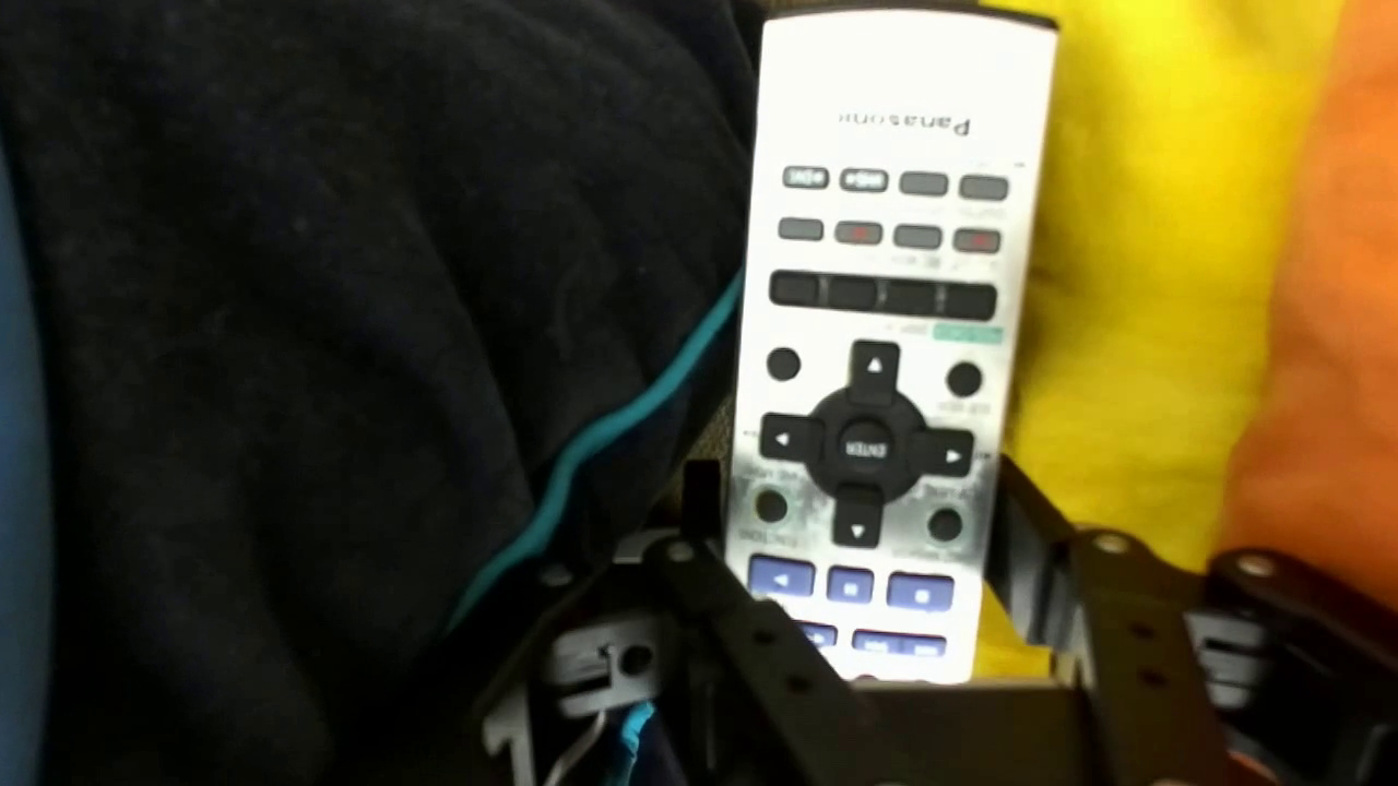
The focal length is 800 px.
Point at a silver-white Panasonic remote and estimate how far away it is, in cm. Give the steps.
Location: (904, 88)
Opposite edges: (742, 320), (1014, 354)
Apparent size = sqrt((1014 - 742)^2 + (354 - 320)^2) = 274 px
Real size ≈ 4.8 cm
Depth = focal length * real size / apparent size = 800 * 4.8 / 274 = 14.0 cm
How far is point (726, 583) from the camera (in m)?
0.11
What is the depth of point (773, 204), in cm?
14.3
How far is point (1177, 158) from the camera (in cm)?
14.8
